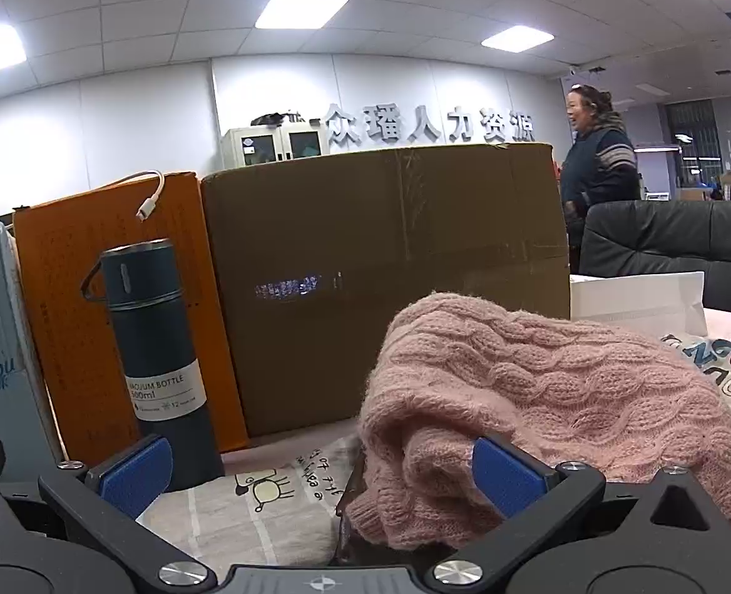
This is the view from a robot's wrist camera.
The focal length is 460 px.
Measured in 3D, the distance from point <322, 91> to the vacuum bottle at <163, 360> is 163 inches.
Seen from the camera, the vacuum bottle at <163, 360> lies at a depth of 13 inches.
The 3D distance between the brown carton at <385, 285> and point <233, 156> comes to 130 inches.
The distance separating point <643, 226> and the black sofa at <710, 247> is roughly 13 inches.
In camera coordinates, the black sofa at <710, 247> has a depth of 51 inches.
